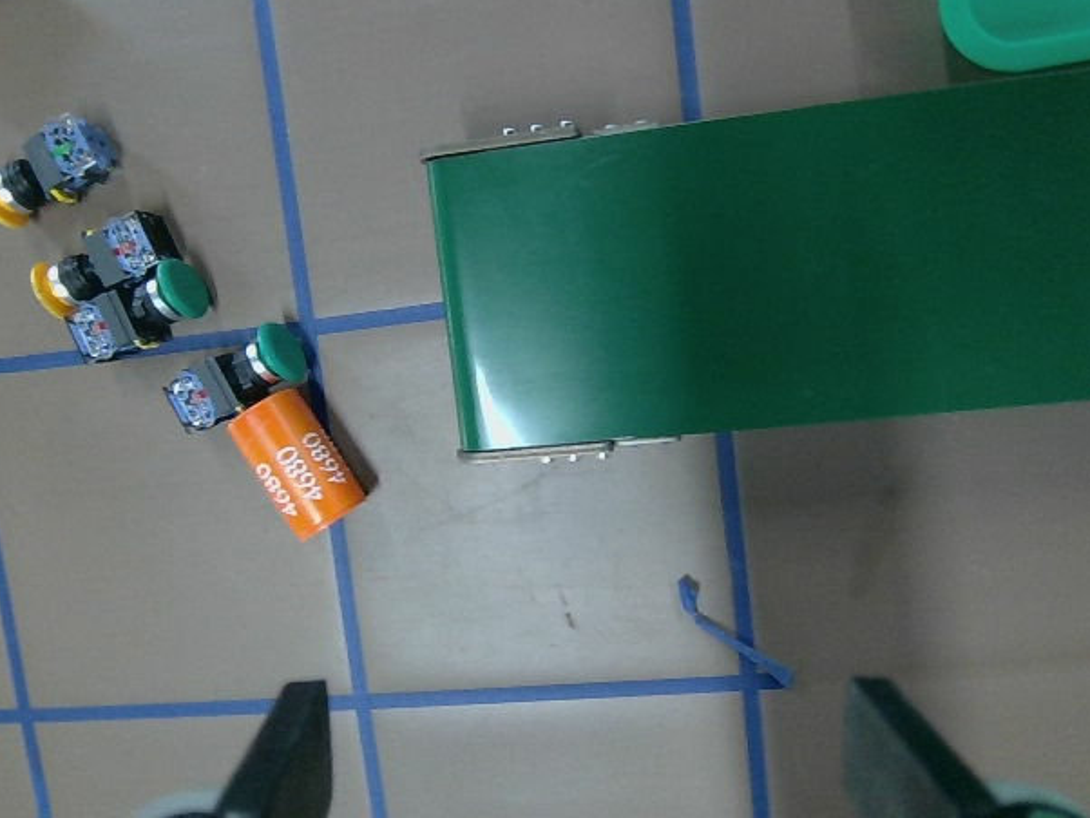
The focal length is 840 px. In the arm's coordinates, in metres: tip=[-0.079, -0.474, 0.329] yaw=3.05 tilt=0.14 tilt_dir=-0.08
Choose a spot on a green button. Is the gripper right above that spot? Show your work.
Green button: at (281, 351)
Where the gripper would land: (627, 446)
Offset right in the picture: about -0.200 m
Offset up in the picture: about 0.044 m
Picture right, in the arm's axes = (cos(yaw), sin(yaw)) = (cos(3.05), sin(3.05)) = (-0.996, 0.091)
Picture up, in the arm's axes = (-sin(yaw), cos(yaw)) = (-0.091, -0.996)
Move = offset right * picture right + offset up * picture up = -0.200 * (-0.996, 0.091) + 0.044 * (-0.091, -0.996) = (0.195, -0.062) m
Goal = tip + move = (-0.079, -0.474) + (0.195, -0.062) = (0.116, -0.536) m
Distance to move = sqrt(0.195^2 + (-0.062)^2) = 0.205 m
Lined up (within 0.02 m)? 0.205 >= 0.02, so no
